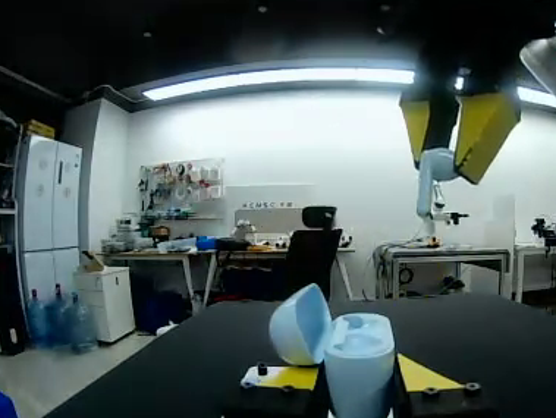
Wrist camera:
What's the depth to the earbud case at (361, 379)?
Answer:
3.1in.
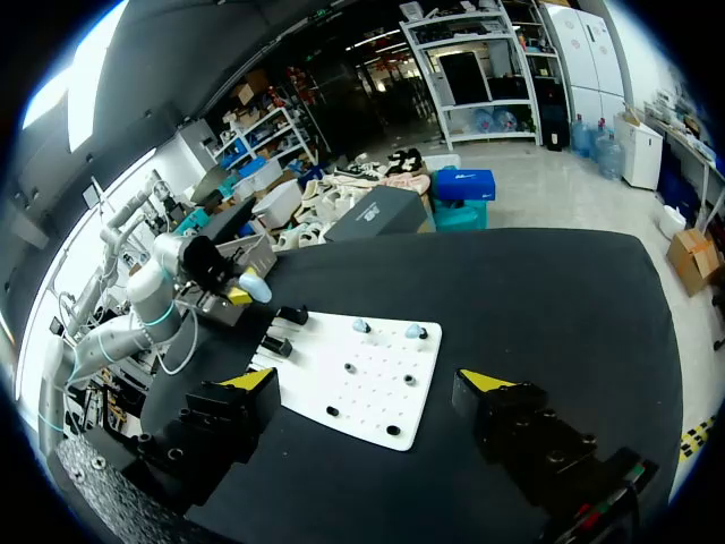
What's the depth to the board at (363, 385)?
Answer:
10.6in.
